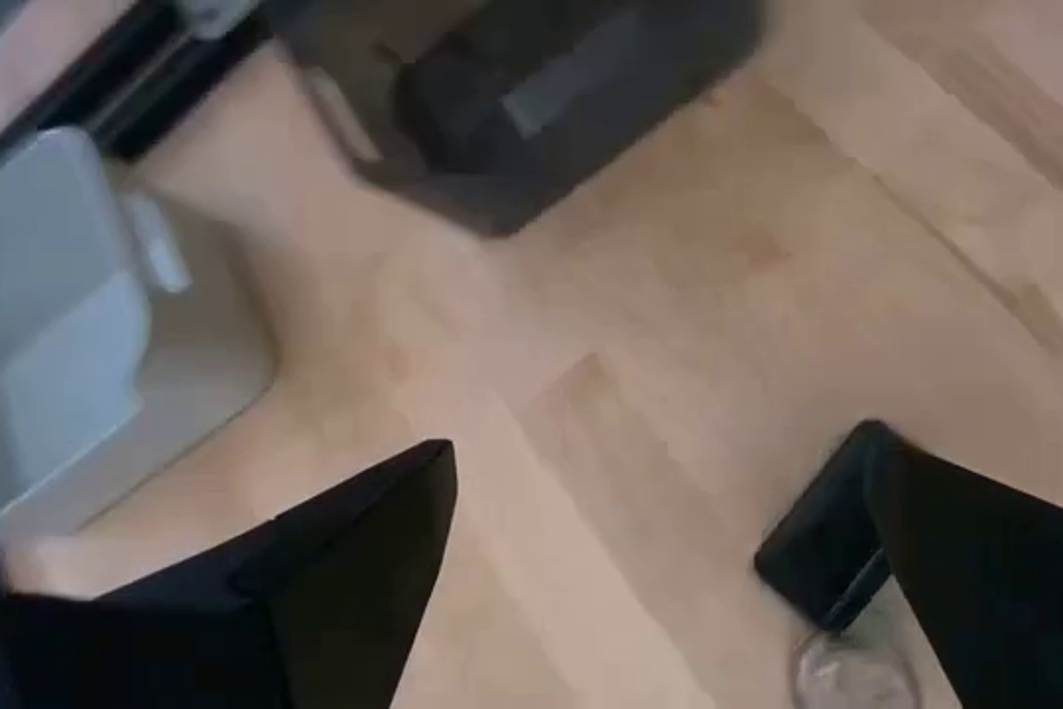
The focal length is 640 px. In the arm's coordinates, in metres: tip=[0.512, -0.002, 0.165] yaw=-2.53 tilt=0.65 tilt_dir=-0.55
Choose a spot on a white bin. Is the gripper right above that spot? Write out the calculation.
White bin: pixel (160, 347)
Spot straight below the gripper: (751, 498)
Error right in the image: about -0.235 m
Error up in the image: about 0.062 m
Image right, in the arm's axes = (cos(yaw), sin(yaw)) = (cos(-2.53), sin(-2.53)) = (-0.819, -0.574)
Image up, in the arm's axes = (-sin(yaw), cos(yaw)) = (0.574, -0.819)
Move = error right * image right + error up * image up = -0.235 * (-0.819, -0.574) + 0.062 * (0.574, -0.819) = (0.228, 0.084) m
New position = tip + move = (0.512, -0.002) + (0.228, 0.084) = (0.740, 0.082) m
Length of the move = sqrt(0.228^2 + 0.084^2) = 0.243 m
Lined up (within 0.02 m)? 0.243 >= 0.02, so no
